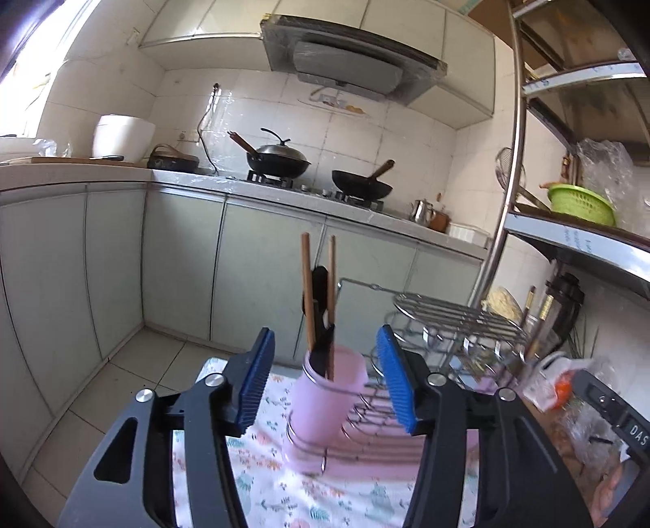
Q1. What's the z-distance of the point at 313,107 from the camera in cm? Leave out the unit.
A1. 126.9

Q2. What distance separates the point at 431,120 from the camera in cm? Leave out the unit.
A2. 132.7

Q3. What margin of depth does the pink tray @ 366,451 have over the pink utensil cup @ 329,402 in cm? Leave out the unit.
A3. 3.6

Q4. Is the camera closer to the point at 177,96 than to the point at 303,428? (Y/N)
A4. N

Q5. Say the depth of the black spatula @ 321,309. Report lengths in cm. Leave out the unit.
A5. 22.6

Q6. Work out how far the point at 413,179 is from the camera's viewpoint. Report lengths in cm. Leave out the unit.
A6. 143.5

Q7. For my depth test, please say which of the point at 221,296 and the point at 449,156 is the farther object.
A7. point at 449,156

